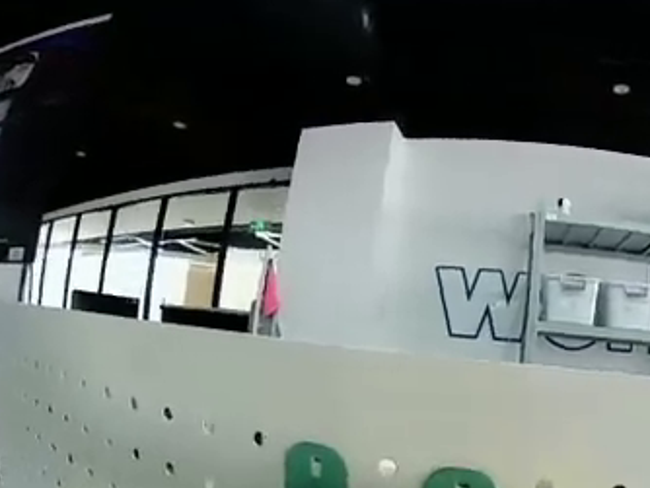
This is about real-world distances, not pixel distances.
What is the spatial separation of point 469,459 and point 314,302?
2.591 metres

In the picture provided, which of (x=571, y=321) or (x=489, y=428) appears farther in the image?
(x=571, y=321)

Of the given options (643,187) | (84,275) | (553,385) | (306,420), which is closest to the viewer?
(553,385)

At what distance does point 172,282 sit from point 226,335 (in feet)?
14.551

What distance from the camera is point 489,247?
2.503 m

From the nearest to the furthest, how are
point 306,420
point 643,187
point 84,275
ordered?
point 306,420 → point 643,187 → point 84,275

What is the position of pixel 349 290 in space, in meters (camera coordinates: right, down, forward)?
(0.154, 0.294, 2.591)

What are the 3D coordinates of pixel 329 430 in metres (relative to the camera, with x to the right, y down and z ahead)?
(0.000, 0.062, 0.129)

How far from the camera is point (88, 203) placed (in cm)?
522.6

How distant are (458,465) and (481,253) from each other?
2.591m

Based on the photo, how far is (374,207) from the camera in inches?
105.10

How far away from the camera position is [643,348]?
1920 mm

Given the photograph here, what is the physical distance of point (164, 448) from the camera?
6.30 inches

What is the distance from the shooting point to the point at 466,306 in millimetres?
2474

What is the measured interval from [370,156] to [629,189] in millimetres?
1770

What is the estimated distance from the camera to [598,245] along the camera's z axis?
6.914 ft

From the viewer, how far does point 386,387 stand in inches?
4.87

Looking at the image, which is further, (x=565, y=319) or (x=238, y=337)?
(x=565, y=319)

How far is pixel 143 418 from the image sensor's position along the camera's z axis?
169 mm

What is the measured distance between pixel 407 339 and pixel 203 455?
2.556 metres

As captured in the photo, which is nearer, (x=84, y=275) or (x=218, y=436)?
(x=218, y=436)

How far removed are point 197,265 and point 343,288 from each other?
2.137 metres

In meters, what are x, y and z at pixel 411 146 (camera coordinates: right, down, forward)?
(0.603, -0.732, 2.959)
